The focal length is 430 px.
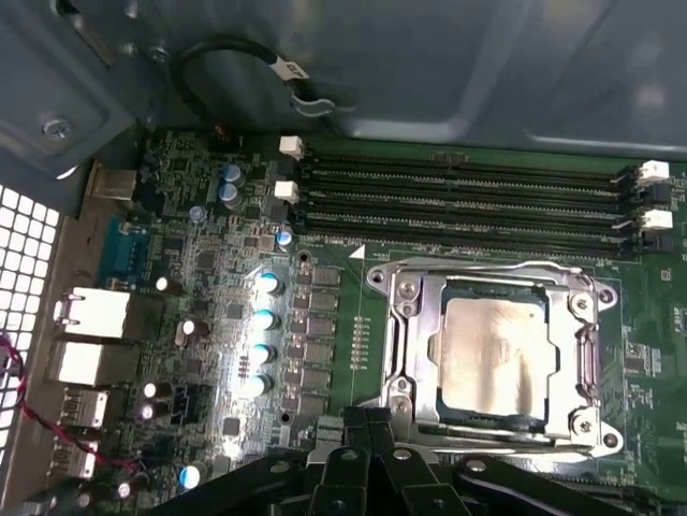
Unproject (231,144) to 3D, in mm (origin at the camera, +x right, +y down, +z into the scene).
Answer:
(-50, -54, 196)

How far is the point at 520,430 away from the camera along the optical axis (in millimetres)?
160

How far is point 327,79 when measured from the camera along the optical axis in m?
0.162

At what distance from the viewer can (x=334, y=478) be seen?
9.9 cm

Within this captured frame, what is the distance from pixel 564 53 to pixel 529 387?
0.383 feet

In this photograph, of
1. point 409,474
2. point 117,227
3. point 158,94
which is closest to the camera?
point 409,474

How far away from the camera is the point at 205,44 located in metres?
0.139

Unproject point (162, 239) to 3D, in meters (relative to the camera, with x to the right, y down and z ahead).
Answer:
(-0.079, -0.010, 0.188)

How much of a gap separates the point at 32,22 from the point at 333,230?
0.117m

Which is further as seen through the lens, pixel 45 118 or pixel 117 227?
pixel 117 227

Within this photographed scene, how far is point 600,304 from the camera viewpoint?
17.3 cm

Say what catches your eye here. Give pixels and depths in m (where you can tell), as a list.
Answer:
- green motherboard (215, 269): 0.184 m
- thin wire lever (531, 263)
- cpu (494, 355): 0.164 m

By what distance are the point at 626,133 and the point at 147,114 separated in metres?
0.189

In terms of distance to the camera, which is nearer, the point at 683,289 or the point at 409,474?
the point at 409,474

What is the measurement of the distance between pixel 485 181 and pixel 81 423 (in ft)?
0.619

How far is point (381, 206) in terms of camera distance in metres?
0.184

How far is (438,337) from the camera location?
0.167 m

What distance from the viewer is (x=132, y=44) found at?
138mm
